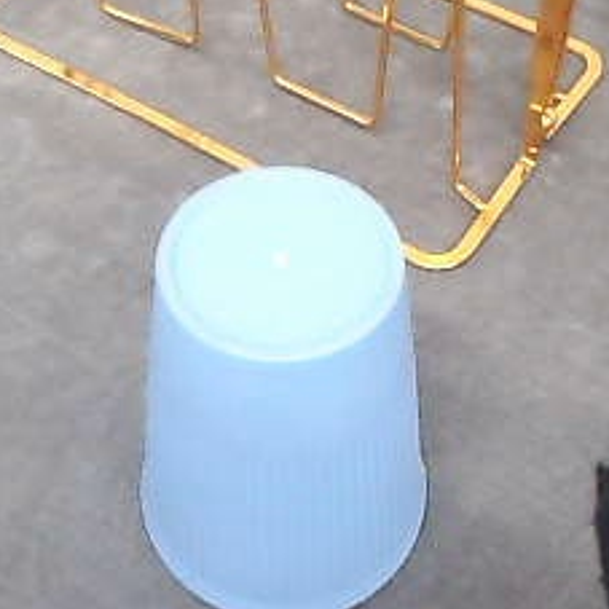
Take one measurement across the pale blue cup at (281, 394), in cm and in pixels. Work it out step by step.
Physical size ≈ 6.4 cm
Edges: (148, 394), (414, 394)
Size in pixels = 414 - 148 = 266 px
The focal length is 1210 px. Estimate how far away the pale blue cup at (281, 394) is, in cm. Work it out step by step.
Depth = focal length * physical size / size in pixels = 1210 * 6.4 / 266 = 29.1 cm
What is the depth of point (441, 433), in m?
0.36
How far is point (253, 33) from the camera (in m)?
0.48
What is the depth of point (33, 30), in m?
0.48
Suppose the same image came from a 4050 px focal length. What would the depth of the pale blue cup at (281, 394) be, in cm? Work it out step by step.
Depth = focal length * physical size / size in pixels = 4050 * 6.4 / 266 = 97.4 cm
